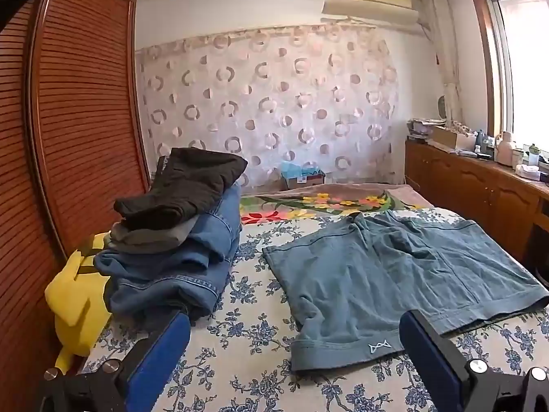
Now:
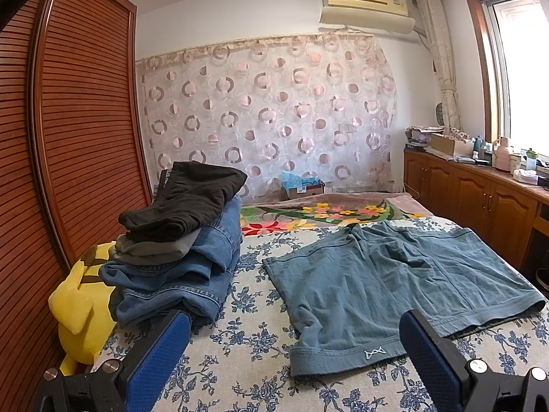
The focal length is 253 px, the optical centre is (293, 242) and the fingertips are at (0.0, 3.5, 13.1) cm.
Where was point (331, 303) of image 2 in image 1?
[333, 293]
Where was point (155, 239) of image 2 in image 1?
[150, 226]
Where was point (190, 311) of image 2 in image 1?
[187, 302]
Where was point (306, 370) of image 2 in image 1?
[308, 364]
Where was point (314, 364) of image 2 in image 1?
[316, 358]
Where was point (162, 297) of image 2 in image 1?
[157, 287]
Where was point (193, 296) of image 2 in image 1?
[189, 285]
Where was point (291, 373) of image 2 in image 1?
[291, 367]
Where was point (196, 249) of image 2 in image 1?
[193, 237]
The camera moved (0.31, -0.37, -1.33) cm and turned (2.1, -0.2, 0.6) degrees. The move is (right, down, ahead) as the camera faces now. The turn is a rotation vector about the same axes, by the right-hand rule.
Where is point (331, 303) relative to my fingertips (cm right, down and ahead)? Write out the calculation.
Same point in image 1: (333, 293)
Lens distortion: small
Corrected for the turn = (333, 293) rotated by (-2.1, 0.2, -0.6) degrees = (335, 302)
Shift in x = 335 - 331 = 4 px, too small to triangulate
Estimated depth ≈ 31.9 cm
Right of the camera = (x - centre x) * depth / focal length = (331 - 293) * 31.9 / 253 = 4.8 cm
Down from the camera = (y - centre y) * depth / focal length = (303 - 242) * 31.9 / 253 = 7.7 cm
From the fingertips = (right, down, depth) - fingertips = (4.8, 7.7, 31.9) - (0.0, 3.5, 13.1) = (4.8, 4.2, 18.8) cm
If I closed now, would that point be between the fingertips? no
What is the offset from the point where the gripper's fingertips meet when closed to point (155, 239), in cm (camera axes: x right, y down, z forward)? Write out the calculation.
Same point in image 1: (150, 226)
Lens distortion: too large to triangulate
Estimated depth ≈ 28.7 cm
Right of the camera ≈ -17.6 cm
Down from the camera ≈ -0.5 cm
From the fingertips = (right, down, depth) - fingertips = (-17.6, -0.5, 28.7) - (0.0, 3.5, 13.1) = (-17.6, -4.0, 15.6) cm
If I closed now, would that point be between the fingertips? no
